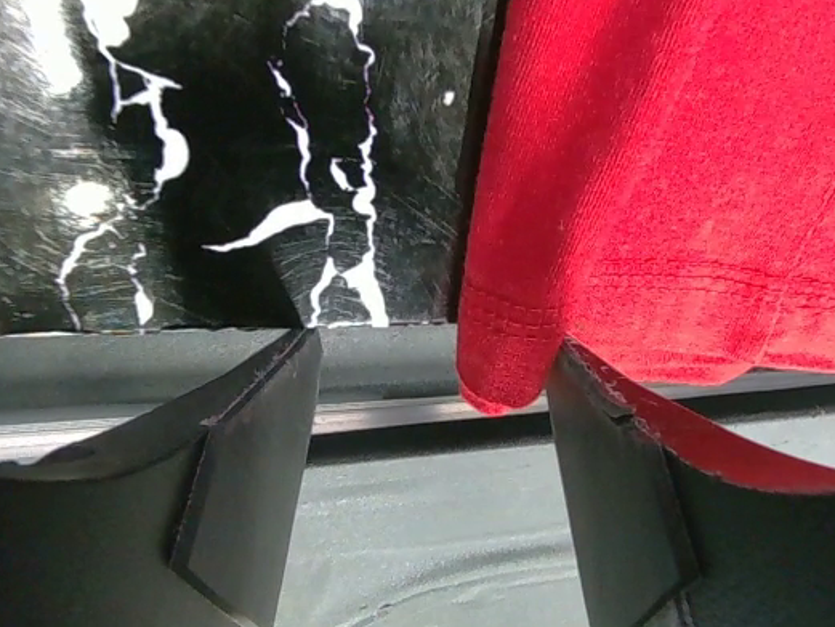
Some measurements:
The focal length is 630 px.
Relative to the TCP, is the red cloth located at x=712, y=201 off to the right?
yep
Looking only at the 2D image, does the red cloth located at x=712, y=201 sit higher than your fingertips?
yep
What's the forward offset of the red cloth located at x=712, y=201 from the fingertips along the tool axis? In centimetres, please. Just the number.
2
